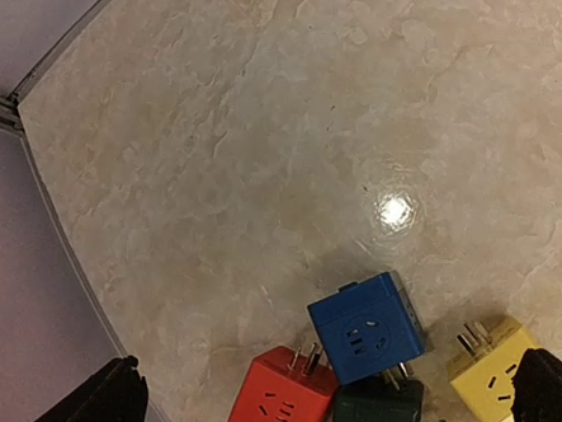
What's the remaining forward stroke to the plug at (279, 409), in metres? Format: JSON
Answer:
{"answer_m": 0.107}
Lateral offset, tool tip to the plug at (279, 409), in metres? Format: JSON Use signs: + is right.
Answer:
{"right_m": -0.029}
